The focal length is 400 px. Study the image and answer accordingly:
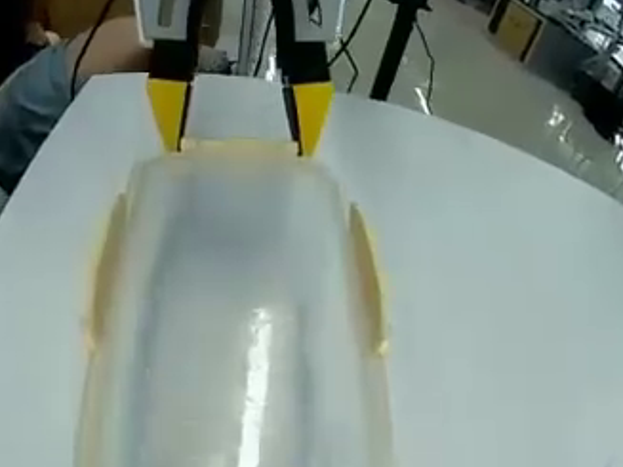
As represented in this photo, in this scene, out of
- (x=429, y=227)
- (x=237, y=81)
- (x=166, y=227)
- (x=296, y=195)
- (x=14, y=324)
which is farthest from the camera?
(x=237, y=81)

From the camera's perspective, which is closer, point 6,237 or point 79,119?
point 6,237

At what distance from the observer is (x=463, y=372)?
0.924 feet

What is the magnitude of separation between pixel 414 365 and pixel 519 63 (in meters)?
4.717

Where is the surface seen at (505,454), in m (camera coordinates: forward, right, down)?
(0.246, 0.157, 0.152)

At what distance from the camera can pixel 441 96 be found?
2.400 m

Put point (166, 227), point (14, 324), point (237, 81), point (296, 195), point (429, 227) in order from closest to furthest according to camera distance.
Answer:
point (166, 227), point (296, 195), point (14, 324), point (429, 227), point (237, 81)

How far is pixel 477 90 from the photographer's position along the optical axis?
269.4 centimetres

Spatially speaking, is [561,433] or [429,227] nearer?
[561,433]

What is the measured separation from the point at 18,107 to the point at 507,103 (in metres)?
3.075

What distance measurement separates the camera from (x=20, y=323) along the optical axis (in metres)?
0.221

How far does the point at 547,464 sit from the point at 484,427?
0.252 ft

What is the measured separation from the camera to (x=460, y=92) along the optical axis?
2.544 m

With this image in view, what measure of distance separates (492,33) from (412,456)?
17.244 ft

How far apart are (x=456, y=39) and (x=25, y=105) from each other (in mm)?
3965

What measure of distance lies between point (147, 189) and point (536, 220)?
0.449 m

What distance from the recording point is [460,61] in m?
3.025

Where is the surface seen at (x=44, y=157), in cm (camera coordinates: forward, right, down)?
(33.3, -25.5, -9.1)

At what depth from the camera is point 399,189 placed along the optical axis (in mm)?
401

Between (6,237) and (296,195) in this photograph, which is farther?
(6,237)

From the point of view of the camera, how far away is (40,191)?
0.302m

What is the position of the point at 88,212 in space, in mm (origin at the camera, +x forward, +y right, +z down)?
(297, -181, -25)

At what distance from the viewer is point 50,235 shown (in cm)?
27.5
